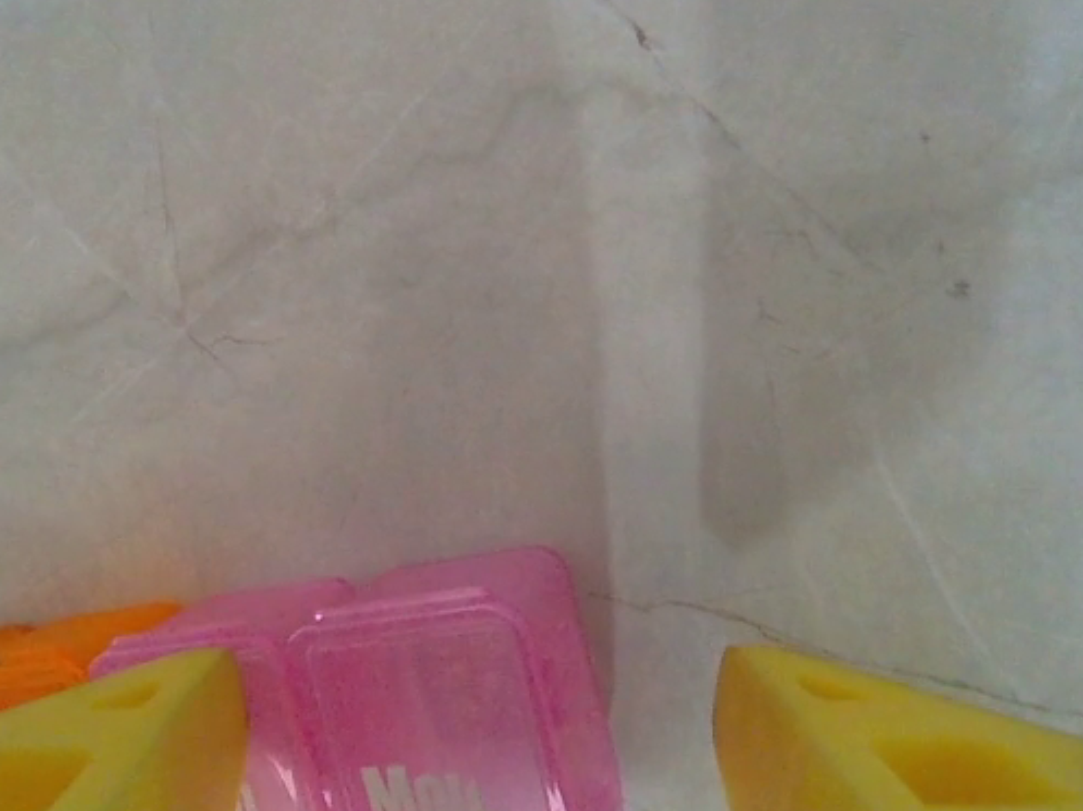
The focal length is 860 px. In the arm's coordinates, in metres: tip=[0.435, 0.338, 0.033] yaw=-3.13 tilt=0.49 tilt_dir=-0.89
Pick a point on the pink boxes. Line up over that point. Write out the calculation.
Pink boxes: pixel (432, 718)
Going straight down, the gripper lands at: (476, 694)
Offset right in the image ≈ -0.003 m
Offset up in the image ≈ 0.001 m
Image right, in the arm's axes = (cos(yaw), sin(yaw)) = (cos(-3.13), sin(-3.13)) = (-1.000, -0.012)
Image up, in the arm's axes = (-sin(yaw), cos(yaw)) = (0.012, -1.000)
Move = offset right × image right + offset up × image up = -0.003 × (-1.000, -0.012) + 0.001 × (0.012, -1.000) = (0.003, -0.001) m
New position = tip + move = (0.435, 0.338) + (0.003, -0.001) = (0.438, 0.337) m
Length of the move = √(0.003² + (-0.001)²) = 0.003 m
Lined up to begin with (within 0.02 m)? 0.003 < 0.02, so yes
